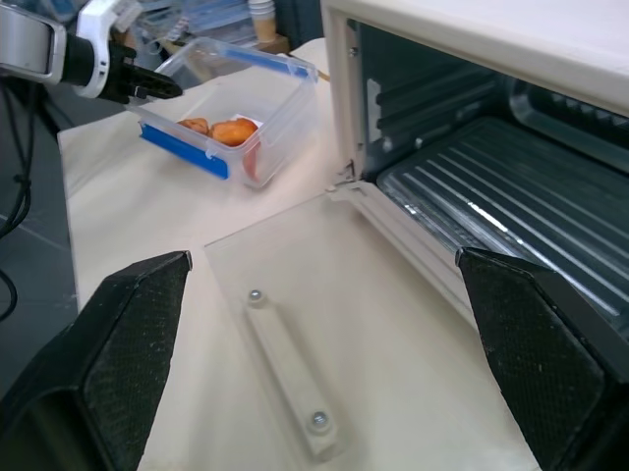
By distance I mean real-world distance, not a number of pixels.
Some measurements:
(1) distance from the spot at 271,444 to the spot at 570,300? Tell me briefly.
Solution: Straight line: 22.4 cm.
(2) Checking: how far is the spot at 102,333 from my camera right now? Tell me briefly.
Solution: Maybe 6.3 cm.
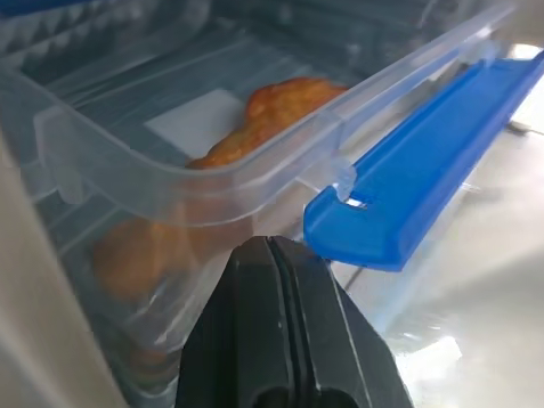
(3) distance from the spot at 494,259 to the spot at 537,376? Tell me briefly.
Solution: Straight line: 6.7 cm.
(4) Checking: how far is the spot at 246,270 from my camera right now? Tell me briefly.
Solution: Maybe 7.5 cm.
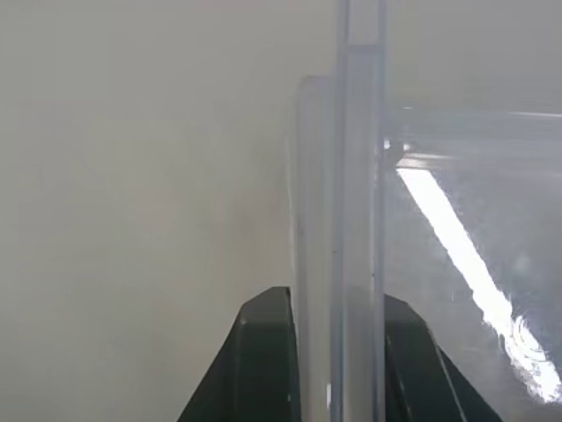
(5) distance from the spot at 386,327 to the spot at 283,411? Tell me briefly.
Solution: Straight line: 2.2 cm.
(6) Checking: how far is the spot at 555,405 from my camera right now? Tell me briefly.
Solution: Maybe 12.0 cm.
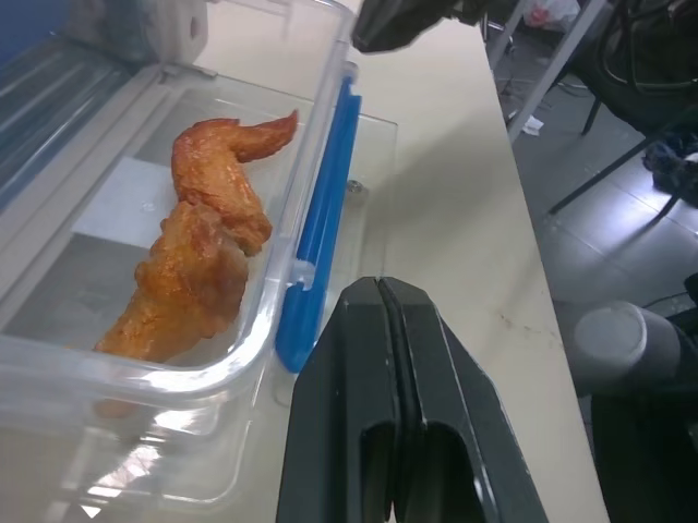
(7) distance from the spot at 226,218 to the spot at 154,247? Tell me briefly.
Solution: Straight line: 3.1 cm.
(8) Checking: how far is the spot at 394,326 from my camera right now? Tell me briefly.
Solution: Maybe 7.2 cm.
